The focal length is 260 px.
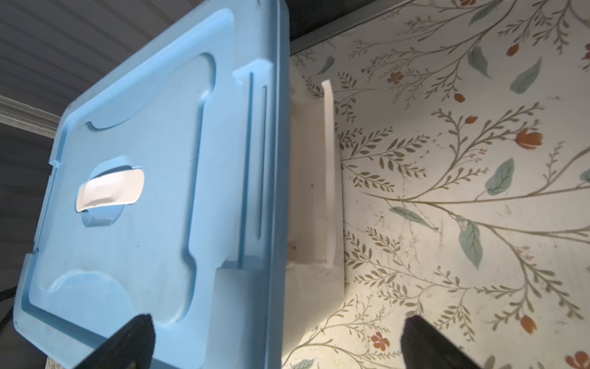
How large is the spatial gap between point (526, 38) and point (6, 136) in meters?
0.973

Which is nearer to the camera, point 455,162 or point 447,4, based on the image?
point 455,162

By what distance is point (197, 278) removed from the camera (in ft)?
0.420

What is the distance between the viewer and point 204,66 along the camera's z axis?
16.0 cm

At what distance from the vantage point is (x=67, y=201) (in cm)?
24.4

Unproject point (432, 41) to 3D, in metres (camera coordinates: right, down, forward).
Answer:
(0.140, -0.138, 0.274)

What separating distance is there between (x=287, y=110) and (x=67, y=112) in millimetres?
316

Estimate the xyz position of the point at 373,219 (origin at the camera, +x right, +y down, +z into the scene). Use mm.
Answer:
(78, 33, 267)

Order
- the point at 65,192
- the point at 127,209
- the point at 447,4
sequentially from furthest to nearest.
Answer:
1. the point at 447,4
2. the point at 65,192
3. the point at 127,209

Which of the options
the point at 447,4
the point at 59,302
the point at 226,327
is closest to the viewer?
the point at 226,327

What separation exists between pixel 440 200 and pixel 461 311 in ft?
0.281

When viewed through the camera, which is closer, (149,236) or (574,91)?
(149,236)

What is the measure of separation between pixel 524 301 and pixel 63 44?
26.67 inches

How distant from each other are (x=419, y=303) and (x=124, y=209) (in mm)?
251

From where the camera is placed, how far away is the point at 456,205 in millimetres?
234

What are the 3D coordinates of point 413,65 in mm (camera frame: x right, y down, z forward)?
(124, -118, 279)

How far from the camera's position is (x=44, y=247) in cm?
25.1

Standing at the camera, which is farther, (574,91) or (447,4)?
(447,4)

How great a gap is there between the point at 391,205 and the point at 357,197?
0.116ft

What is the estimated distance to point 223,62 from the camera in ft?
0.505

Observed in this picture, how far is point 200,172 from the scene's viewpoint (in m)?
0.144

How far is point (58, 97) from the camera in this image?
1.848 feet

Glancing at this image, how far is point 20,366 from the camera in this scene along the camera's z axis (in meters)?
0.568
